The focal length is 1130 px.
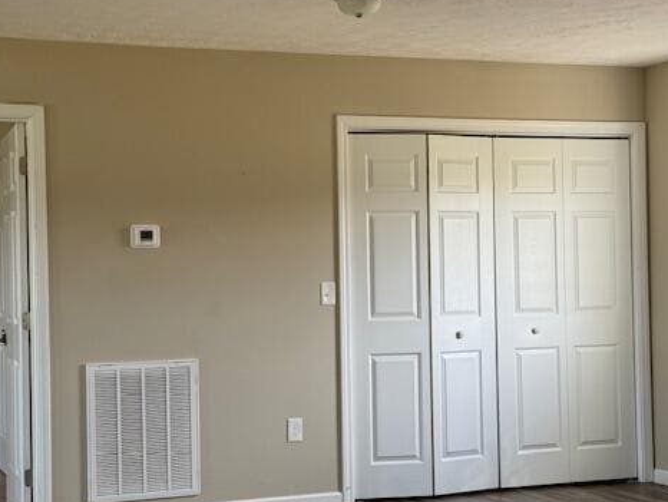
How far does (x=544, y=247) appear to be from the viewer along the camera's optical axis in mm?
6417

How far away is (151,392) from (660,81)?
336 cm

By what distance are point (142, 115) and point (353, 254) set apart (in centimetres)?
132

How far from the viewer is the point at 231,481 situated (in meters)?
5.74

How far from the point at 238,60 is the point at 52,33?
97 centimetres

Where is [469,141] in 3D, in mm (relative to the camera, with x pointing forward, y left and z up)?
(6265, -746, 603)

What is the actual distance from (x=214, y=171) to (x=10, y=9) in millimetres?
1343

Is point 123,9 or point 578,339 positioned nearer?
point 123,9

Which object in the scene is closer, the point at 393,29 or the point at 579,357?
the point at 393,29

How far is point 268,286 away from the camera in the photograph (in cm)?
586

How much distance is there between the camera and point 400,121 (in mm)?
6106

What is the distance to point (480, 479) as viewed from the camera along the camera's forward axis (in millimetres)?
6240

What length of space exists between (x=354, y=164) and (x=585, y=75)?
4.95 ft

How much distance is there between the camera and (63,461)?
5457 millimetres

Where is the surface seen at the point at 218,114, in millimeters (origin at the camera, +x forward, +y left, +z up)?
(5782, 586, 695)

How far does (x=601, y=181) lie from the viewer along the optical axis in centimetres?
654

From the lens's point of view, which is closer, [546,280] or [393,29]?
[393,29]

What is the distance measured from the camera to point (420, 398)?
20.1ft

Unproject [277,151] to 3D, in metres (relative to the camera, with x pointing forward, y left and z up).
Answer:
(5.89, 0.29, 0.52)

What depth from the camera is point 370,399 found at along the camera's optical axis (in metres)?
6.05

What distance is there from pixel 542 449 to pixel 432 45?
92.6 inches
